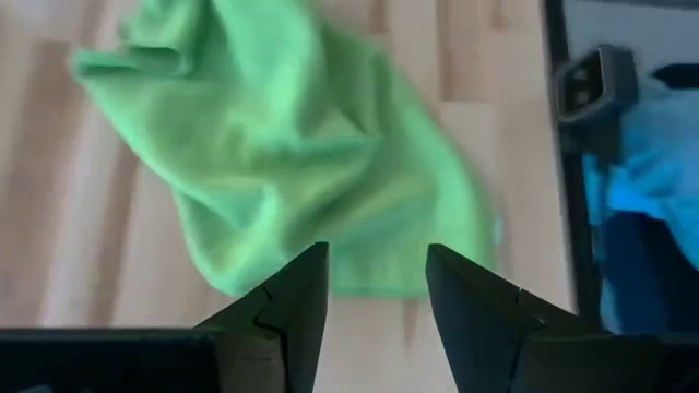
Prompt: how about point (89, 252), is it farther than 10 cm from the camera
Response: Yes.

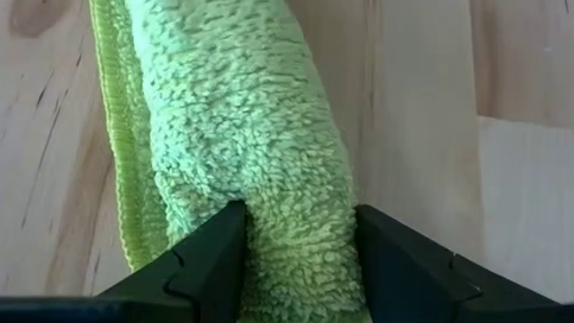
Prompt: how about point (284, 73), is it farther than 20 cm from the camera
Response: No.

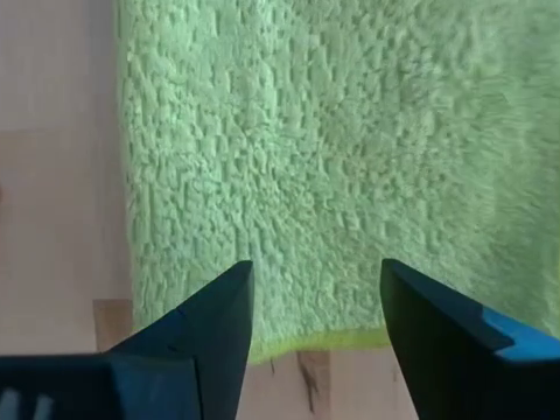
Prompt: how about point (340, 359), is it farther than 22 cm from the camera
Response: No.

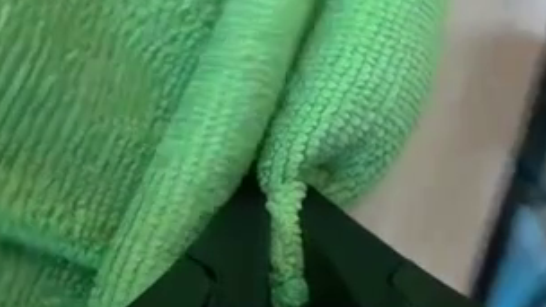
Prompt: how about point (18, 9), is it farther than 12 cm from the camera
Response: No.

